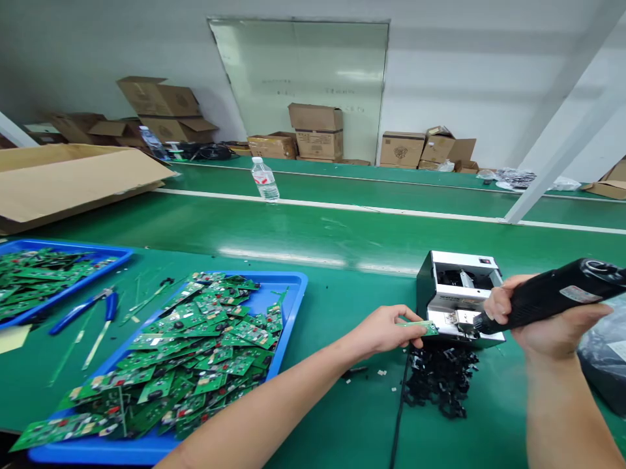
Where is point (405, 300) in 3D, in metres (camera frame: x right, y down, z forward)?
(0.210, 0.201, 0.427)

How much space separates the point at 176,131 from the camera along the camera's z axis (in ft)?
10.779

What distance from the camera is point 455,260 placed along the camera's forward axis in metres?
0.339

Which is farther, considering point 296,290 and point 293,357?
point 296,290

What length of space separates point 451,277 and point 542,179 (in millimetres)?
585

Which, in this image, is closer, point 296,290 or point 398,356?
point 398,356

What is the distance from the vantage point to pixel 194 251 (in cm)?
71.3

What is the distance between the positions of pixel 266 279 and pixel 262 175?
1.837 feet

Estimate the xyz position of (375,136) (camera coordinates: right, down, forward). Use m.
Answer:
(0.891, -1.854, 2.761)

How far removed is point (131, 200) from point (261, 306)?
0.997m

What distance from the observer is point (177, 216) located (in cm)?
93.6

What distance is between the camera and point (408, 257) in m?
0.559

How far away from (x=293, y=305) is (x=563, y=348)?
15.97 inches

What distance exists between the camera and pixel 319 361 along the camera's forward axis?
264 millimetres

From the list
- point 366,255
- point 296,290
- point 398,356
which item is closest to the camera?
point 398,356

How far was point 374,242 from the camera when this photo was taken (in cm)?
62.8

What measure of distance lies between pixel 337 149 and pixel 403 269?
272.5 cm

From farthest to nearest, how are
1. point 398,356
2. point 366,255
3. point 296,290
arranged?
point 366,255 > point 296,290 > point 398,356

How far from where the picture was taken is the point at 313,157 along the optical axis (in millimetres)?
2758

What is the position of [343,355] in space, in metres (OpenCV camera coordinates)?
(0.041, 0.205, 0.261)

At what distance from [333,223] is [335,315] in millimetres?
415

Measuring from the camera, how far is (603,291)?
10.2 cm
